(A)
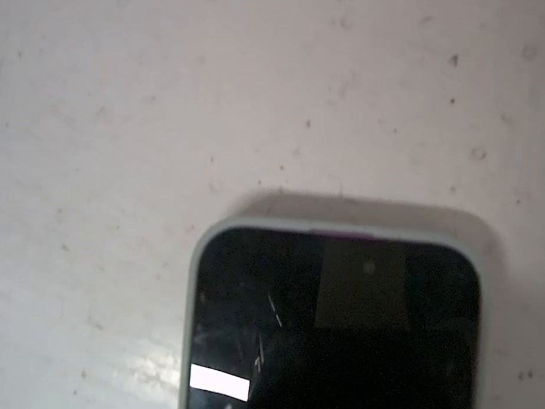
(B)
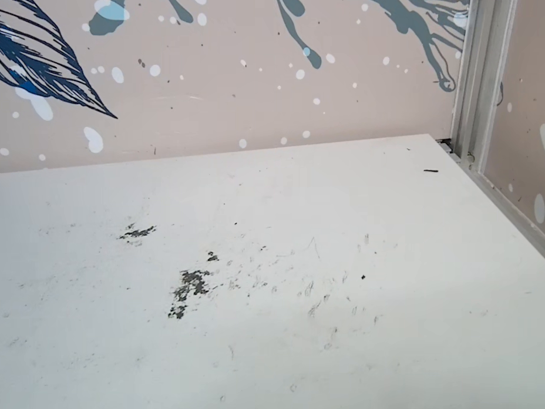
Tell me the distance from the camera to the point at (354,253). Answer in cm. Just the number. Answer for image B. 32
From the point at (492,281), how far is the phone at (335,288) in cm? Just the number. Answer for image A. 4
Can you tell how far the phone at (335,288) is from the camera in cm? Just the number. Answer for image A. 9
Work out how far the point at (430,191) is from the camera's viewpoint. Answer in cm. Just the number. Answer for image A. 9
